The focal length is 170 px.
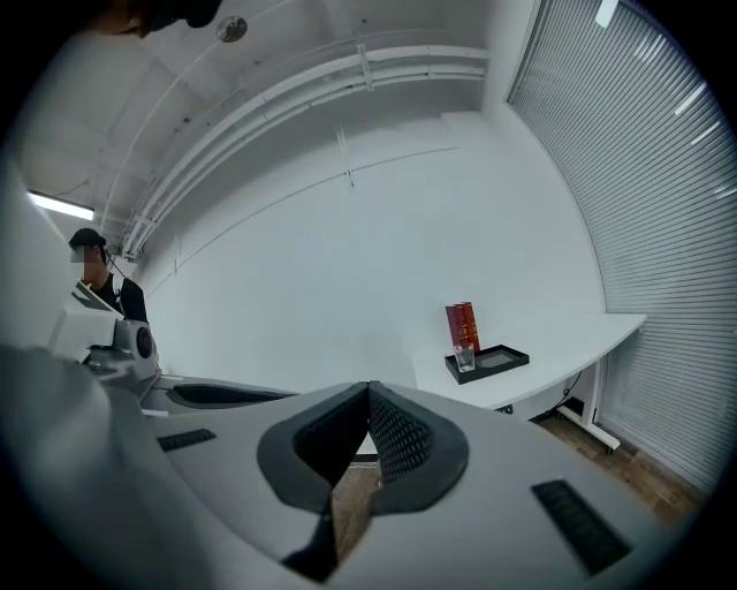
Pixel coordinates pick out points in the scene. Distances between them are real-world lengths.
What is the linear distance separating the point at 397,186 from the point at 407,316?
0.866m

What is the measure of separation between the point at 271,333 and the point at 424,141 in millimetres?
1862

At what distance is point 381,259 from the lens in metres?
1.048

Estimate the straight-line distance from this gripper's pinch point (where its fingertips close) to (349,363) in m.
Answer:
1.019

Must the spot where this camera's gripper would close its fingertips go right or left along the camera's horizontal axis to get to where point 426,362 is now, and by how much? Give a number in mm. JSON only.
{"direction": "right", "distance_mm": 316}

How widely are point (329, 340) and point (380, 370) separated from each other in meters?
0.369

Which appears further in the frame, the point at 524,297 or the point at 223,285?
the point at 223,285

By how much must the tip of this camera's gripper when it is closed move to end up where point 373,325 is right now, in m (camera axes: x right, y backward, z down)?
(0.037, -0.926, 0.131)

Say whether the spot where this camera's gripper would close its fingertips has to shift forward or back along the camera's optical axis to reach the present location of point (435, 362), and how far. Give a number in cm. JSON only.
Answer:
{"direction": "forward", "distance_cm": 72.5}

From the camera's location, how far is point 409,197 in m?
1.039

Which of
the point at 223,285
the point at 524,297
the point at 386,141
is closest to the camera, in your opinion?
the point at 524,297

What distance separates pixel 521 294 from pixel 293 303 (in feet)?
4.894

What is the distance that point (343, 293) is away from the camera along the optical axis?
1.079 meters

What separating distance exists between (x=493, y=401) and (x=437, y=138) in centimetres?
165.3

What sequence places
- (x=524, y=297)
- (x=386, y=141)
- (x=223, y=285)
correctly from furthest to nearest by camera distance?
(x=223, y=285)
(x=386, y=141)
(x=524, y=297)

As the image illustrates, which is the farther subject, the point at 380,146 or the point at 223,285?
the point at 223,285

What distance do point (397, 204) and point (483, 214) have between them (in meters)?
0.562

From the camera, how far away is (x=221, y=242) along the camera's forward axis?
1.336 m

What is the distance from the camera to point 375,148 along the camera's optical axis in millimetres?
1109

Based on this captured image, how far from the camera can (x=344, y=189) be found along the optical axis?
3.693ft

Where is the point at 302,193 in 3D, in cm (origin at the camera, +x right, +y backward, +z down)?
(-51.7, -119.1, -79.3)

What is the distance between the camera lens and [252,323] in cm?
120.1

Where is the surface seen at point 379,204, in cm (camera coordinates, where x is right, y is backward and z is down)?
(7.1, -107.2, -59.8)

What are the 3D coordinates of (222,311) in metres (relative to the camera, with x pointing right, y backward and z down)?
(-1.297, -1.276, 0.149)

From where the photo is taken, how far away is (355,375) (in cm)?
103.4

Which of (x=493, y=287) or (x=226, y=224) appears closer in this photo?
(x=493, y=287)

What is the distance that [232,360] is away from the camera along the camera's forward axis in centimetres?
123.2
